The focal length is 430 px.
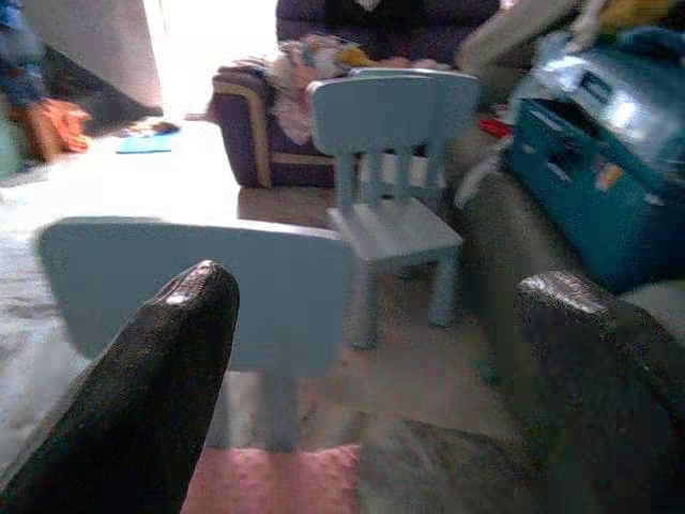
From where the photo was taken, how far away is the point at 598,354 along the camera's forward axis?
0.245 ft

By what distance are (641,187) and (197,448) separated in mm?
722

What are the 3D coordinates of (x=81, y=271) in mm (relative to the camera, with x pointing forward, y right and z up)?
(504, -303, -22)

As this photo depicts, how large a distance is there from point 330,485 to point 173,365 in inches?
20.70

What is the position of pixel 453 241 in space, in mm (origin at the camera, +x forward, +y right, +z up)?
(1152, 286, 28)

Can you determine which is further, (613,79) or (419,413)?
(419,413)

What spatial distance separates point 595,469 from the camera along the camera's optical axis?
7.7 centimetres

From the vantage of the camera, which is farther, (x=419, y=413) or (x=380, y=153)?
(x=380, y=153)

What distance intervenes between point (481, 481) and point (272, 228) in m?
0.756

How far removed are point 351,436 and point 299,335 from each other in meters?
0.583

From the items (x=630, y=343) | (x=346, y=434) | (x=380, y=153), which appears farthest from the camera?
(x=380, y=153)

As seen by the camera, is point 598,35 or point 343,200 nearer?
point 598,35

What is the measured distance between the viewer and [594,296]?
83 millimetres

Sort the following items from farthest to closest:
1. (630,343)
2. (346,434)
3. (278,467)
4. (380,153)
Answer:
(380,153)
(346,434)
(278,467)
(630,343)

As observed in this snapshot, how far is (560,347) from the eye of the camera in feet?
0.284

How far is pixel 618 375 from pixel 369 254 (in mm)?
1028

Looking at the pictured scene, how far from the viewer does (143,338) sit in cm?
7.0

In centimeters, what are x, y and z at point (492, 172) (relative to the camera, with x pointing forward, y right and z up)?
(118.2, 40.0, 21.4)

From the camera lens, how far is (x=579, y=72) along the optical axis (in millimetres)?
859

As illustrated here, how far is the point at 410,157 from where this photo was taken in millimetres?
1293

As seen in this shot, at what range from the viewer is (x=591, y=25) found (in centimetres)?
86.7

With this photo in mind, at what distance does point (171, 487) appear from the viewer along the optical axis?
0.069m

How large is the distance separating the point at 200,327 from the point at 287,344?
17.97 inches
